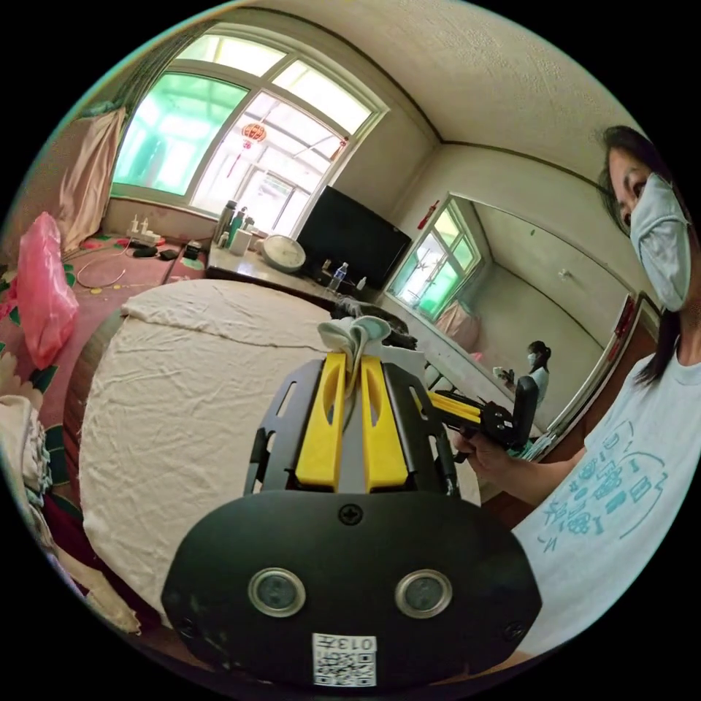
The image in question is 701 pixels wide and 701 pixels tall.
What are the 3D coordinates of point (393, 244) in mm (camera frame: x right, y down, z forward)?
(341, -956, 1606)

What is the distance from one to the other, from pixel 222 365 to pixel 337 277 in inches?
46.66

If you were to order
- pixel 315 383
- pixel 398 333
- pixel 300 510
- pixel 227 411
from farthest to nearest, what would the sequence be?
pixel 398 333
pixel 227 411
pixel 315 383
pixel 300 510

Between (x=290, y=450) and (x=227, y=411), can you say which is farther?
(x=227, y=411)

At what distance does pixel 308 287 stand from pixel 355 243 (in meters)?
0.610

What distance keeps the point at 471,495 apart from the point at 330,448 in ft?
2.293

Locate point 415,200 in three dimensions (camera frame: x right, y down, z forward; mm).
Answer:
(616, -1573, 1678)

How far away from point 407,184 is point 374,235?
874 millimetres

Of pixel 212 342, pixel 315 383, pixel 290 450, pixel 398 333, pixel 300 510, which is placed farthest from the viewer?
pixel 398 333

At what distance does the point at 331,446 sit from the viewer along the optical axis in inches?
2.76

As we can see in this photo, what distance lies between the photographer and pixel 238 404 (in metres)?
0.378

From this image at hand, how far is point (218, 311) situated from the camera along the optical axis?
23.26 inches

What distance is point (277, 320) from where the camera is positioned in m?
0.767

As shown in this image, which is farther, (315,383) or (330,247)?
(330,247)

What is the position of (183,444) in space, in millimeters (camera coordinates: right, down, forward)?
(-279, 144, 245)

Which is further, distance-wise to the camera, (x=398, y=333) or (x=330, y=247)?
(x=330, y=247)

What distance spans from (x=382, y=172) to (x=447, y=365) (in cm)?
182.4

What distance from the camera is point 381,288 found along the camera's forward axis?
72.70 inches

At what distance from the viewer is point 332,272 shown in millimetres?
1647

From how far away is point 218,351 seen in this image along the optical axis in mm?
458

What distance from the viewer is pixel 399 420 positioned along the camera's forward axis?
81 mm

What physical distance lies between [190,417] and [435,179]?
8.300ft

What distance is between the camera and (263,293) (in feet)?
2.963
